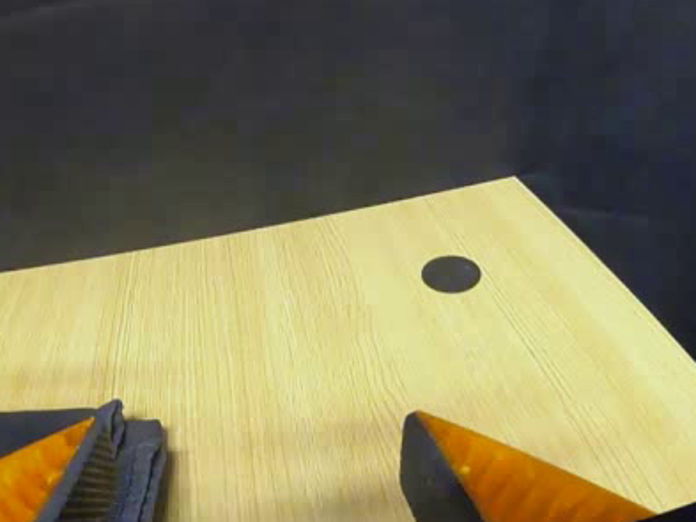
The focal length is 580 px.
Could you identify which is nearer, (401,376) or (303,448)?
(303,448)

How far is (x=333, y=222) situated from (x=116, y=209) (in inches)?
9.27

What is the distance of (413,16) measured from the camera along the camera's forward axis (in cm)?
46.5

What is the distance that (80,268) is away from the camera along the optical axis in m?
0.59

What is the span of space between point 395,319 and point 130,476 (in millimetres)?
258

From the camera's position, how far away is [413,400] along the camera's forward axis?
16.12 inches

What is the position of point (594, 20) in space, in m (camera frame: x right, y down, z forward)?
(0.267, -0.265, 0.498)

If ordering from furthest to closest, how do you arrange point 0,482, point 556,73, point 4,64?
point 556,73, point 4,64, point 0,482

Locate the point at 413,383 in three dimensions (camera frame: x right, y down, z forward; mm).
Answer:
(52, 106, 423)

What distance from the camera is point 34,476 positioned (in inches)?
4.45

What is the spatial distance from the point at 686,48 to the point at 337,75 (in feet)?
1.33

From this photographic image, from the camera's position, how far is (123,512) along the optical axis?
308 mm

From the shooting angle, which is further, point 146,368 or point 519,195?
point 519,195

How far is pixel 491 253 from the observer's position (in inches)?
21.59

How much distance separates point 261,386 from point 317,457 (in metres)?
0.09

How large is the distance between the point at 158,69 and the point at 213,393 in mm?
319

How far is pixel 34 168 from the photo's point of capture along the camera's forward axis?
1.640 feet

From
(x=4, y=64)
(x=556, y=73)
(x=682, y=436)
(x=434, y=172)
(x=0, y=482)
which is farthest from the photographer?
(x=434, y=172)

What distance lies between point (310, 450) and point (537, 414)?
0.16 meters

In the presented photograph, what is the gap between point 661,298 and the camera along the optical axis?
2.374 ft

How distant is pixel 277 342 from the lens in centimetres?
47.3

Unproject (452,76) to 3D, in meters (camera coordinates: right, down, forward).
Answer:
(0.108, -0.199, 0.522)

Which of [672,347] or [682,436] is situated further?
[672,347]
